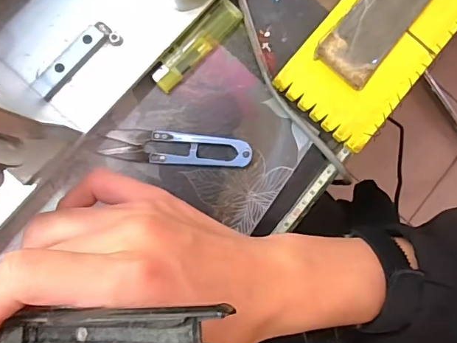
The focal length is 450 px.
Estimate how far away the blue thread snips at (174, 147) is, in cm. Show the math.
Edges: (99, 142), (252, 157)
Actual span ≈ 10.8 cm
Span in pixels = sqrt((252 - 99)^2 + (157 - 142)^2) = 154 px
Distance = focal length * actual span / span in pixels = 450 * 10.8 / 154 = 31.6 cm
